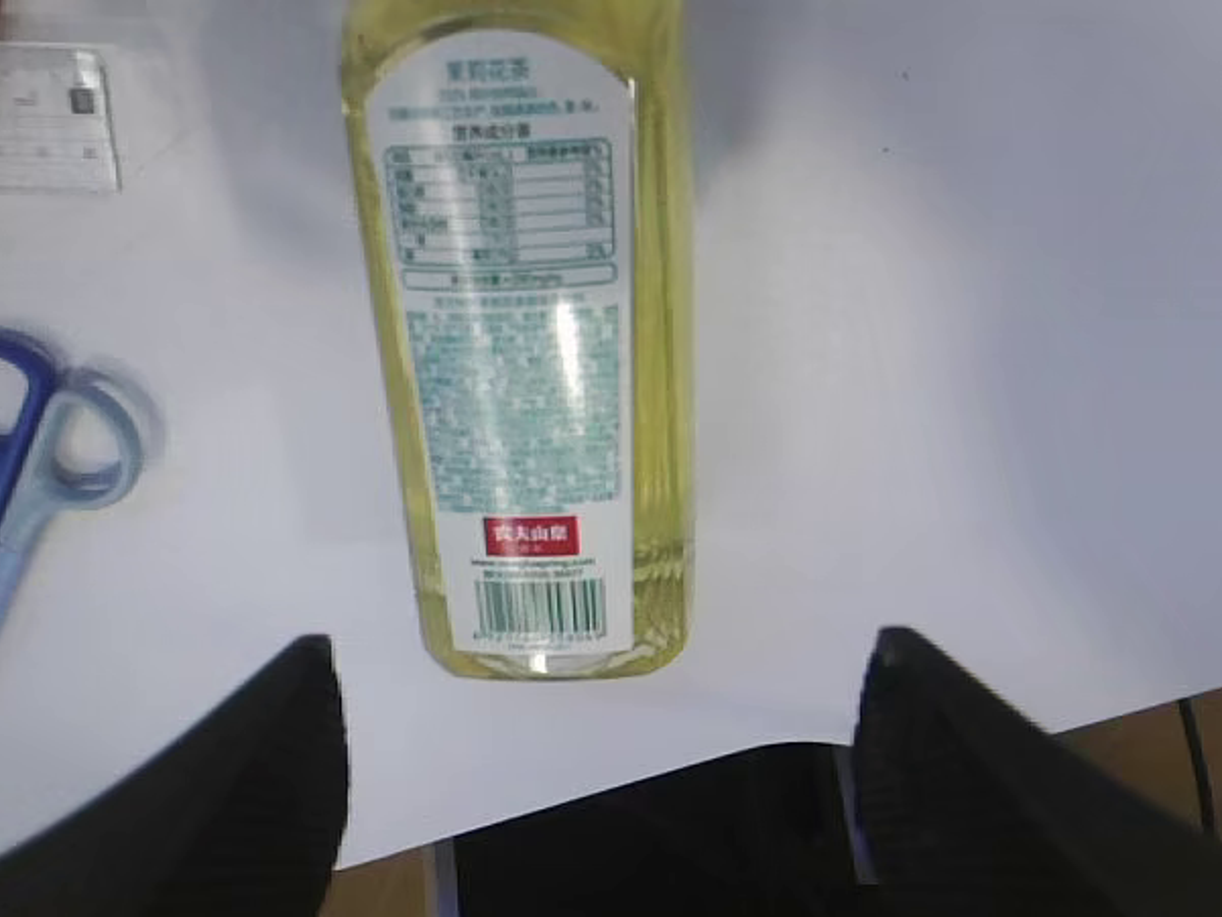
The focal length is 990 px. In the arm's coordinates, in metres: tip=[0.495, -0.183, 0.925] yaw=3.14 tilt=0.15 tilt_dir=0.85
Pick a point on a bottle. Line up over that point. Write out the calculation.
Bottle: at (519, 324)
Spot straight below the gripper: (630, 389)
Error right in the picture ≈ -0.019 m
Error up in the picture ≈ 0.013 m
Picture right, in the arm's axes = (cos(yaw), sin(yaw)) = (cos(3.14), sin(3.14)) = (-1.000, 0.002)
Picture up, in the arm's axes = (-sin(yaw), cos(yaw)) = (-0.002, -1.000)
Move = error right × picture right + error up × picture up = -0.019 × (-1.000, 0.002) + 0.013 × (-0.002, -1.000) = (0.019, -0.013) m
Goal = tip + move = (0.495, -0.183) + (0.019, -0.013) = (0.514, -0.196) m
Distance to move = √(0.019² + (-0.013)²) = 0.023 m
Lined up before the move (within 0.02 m)? 0.023 ≥ 0.02, so no
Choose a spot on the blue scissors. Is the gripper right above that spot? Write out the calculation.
Blue scissors: at (15, 446)
Spot straight below the gripper: (630, 389)
Error right in the picture ≈ -0.158 m
Error up in the picture ≈ -0.048 m
Picture right, in the arm's axes = (cos(yaw), sin(yaw)) = (cos(3.14), sin(3.14)) = (-1.000, 0.002)
Picture up, in the arm's axes = (-sin(yaw), cos(yaw)) = (-0.002, -1.000)
Move = error right × picture right + error up × picture up = -0.158 × (-1.000, 0.002) + (-0.048) × (-0.002, -1.000) = (0.158, 0.048) m
Goal = tip + move = (0.495, -0.183) + (0.158, 0.048) = (0.653, -0.135) m
Distance to move = √(0.158² + 0.048²) = 0.165 m
Lined up (within 0.02 m)? 0.165 ≥ 0.02, so no
